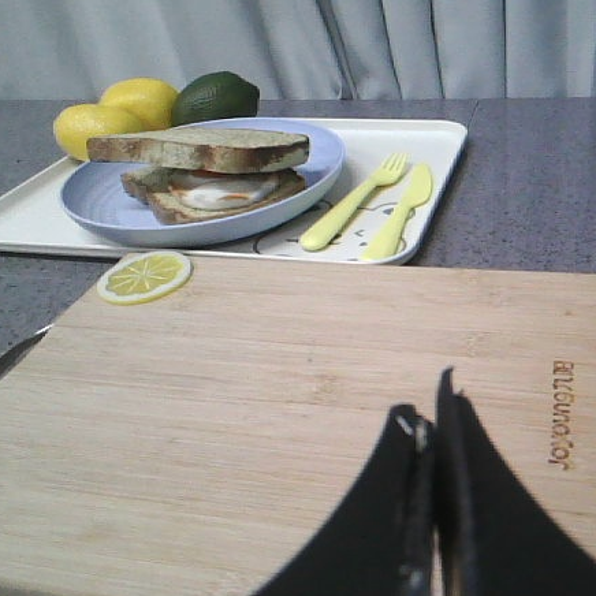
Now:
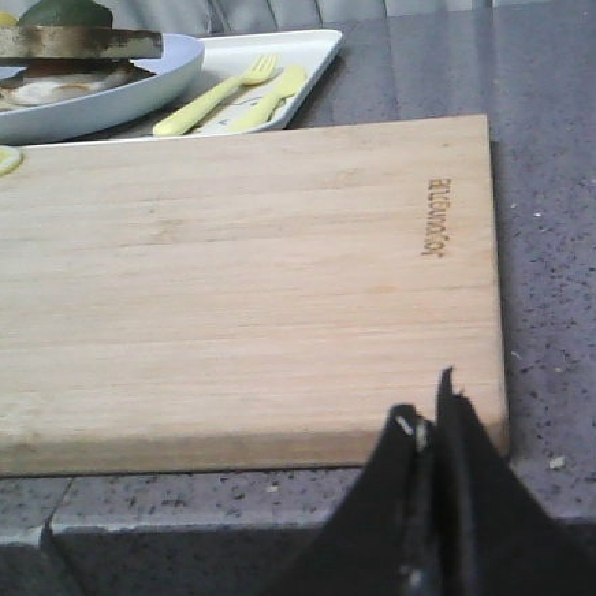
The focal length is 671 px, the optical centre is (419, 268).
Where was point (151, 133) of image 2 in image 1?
[297, 240]
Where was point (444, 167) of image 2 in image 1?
[567, 345]
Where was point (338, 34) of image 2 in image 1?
[462, 130]
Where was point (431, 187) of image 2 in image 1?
[555, 371]
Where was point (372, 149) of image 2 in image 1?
[500, 307]
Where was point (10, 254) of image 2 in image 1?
[195, 395]
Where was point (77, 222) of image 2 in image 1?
[247, 362]
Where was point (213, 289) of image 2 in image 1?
hidden
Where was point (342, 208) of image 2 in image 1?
[475, 385]
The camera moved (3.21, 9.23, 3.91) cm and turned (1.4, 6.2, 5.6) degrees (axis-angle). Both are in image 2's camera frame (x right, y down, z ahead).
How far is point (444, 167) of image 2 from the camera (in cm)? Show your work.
Match in image 1: (567, 345)
Lens distortion: small
Without the rotation = (567, 345) rotated by (-1.4, -6.2, -5.6) degrees = (500, 349)
Shift in y = 349 - 167 = 182 px
Pixels from centre = 349 - 268 = 81 px
Depth = (focal length * move down - pixels from centre * move ahead) / shift = (671 * 9.23 - 81 * 3.91) / 182 = (6193.33 - 316.71) / 182 = 5876.62 / 182 = 32.3 cm
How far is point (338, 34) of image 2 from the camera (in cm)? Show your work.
Match in image 1: (462, 130)
Lens distortion: small
Without the rotation = (462, 130) rotated by (-1.4, -6.2, -5.6) degrees = (377, 147)
Shift in y = 147 - 34 = 113 px
Pixels from centre = 147 - 268 = -121 px
Depth = (focal length * move down - pixels from centre * move ahead) / shift = (671 * 9.23 - (-121) * 3.91) / 113 = (6193.33 - (-473.11)) / 113 = 6666.44 / 113 = 59.0 cm
